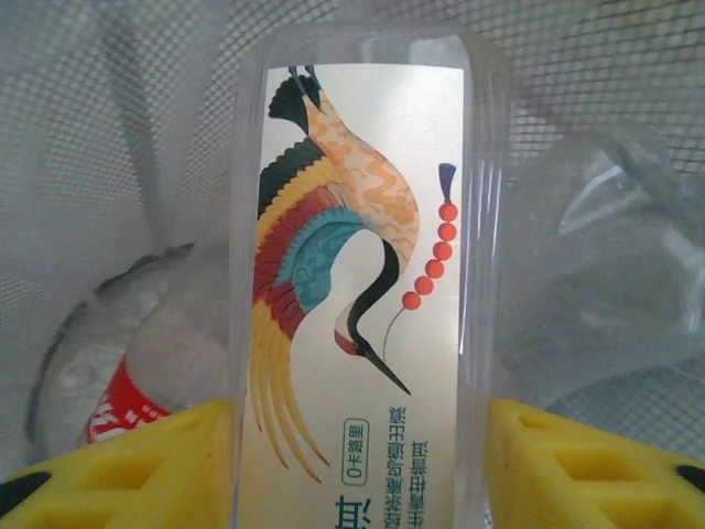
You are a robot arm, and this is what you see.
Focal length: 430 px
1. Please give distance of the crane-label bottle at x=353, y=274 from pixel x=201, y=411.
Approx. 4.1 centimeters
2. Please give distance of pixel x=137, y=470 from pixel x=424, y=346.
Approx. 5.4 centimeters
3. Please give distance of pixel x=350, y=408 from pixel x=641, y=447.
Approx. 4.8 centimeters
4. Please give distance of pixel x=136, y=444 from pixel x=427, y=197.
Approx. 6.8 centimeters
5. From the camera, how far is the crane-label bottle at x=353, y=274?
Approx. 8.1 centimeters
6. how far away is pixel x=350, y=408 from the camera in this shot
Approx. 7.9 centimeters
